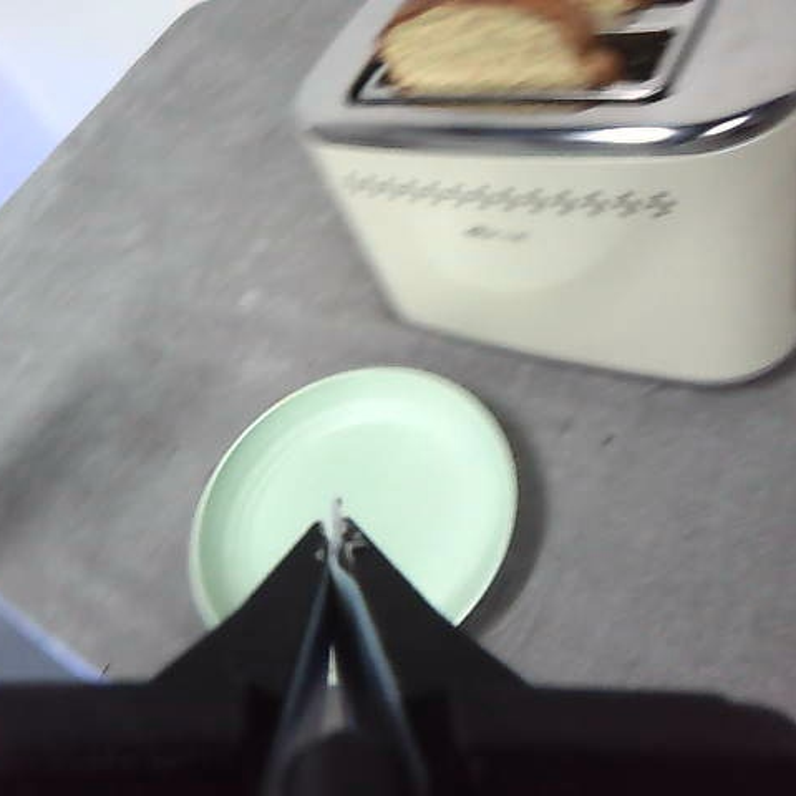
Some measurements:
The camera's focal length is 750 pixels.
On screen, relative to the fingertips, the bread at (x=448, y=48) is higher.
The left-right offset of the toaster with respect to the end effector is 134 millimeters right.
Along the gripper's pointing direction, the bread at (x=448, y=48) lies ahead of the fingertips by 271 millimeters.
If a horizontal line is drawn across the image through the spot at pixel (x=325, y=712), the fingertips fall above it.
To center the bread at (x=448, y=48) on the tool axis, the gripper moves 54 millimeters right and 97 millimeters up.
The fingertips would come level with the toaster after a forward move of 209 millimeters.
